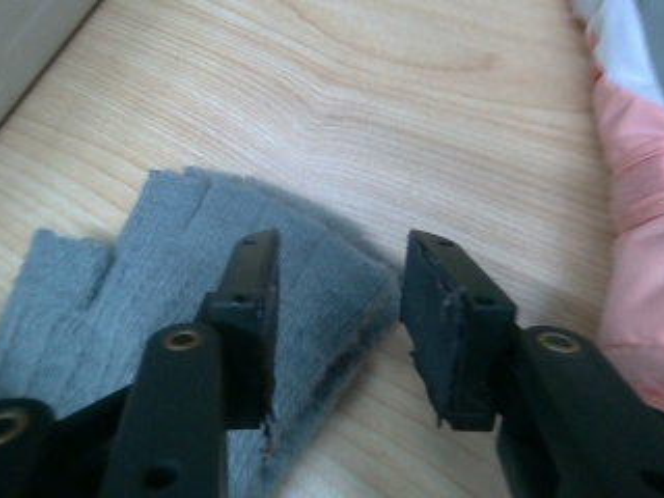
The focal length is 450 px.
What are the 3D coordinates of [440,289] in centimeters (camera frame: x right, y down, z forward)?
(1.9, 0.7, 8.2)

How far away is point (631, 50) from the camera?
5.28 inches

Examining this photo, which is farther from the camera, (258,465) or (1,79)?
(1,79)

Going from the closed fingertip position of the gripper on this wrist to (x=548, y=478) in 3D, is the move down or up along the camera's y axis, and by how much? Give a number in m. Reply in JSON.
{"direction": "down", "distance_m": 0.023}

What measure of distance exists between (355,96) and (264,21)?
6.0 cm

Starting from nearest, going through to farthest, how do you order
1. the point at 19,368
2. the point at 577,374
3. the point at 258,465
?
the point at 577,374
the point at 258,465
the point at 19,368

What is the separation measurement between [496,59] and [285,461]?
15.6 centimetres

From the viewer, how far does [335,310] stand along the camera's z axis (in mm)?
113

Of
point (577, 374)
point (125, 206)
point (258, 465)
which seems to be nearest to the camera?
point (577, 374)

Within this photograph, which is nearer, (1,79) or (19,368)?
(19,368)

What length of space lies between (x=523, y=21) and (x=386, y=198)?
0.294ft

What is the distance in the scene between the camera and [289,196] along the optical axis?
164 mm

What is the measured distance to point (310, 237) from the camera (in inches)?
5.20

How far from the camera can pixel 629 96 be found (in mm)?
132

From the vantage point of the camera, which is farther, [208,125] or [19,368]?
[208,125]

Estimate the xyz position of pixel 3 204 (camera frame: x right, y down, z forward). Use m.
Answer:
(-0.140, -0.019, 0.180)

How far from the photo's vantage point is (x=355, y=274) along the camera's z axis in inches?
4.67

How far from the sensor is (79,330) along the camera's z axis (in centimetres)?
12.2

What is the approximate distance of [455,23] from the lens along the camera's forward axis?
18.1 centimetres

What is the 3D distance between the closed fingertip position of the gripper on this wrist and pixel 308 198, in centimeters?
5.6

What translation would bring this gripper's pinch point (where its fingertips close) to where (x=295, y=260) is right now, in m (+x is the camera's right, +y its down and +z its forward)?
(-0.011, -0.003, 0.016)

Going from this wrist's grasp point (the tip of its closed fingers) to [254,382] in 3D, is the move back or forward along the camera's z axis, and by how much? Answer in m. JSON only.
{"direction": "back", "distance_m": 0.041}

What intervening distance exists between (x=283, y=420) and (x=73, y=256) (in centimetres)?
8.3

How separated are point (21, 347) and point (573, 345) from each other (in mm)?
140

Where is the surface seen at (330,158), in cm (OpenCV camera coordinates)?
(-0.1, -3.3, 16.7)

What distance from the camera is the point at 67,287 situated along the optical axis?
128 millimetres

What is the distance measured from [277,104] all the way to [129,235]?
77 mm
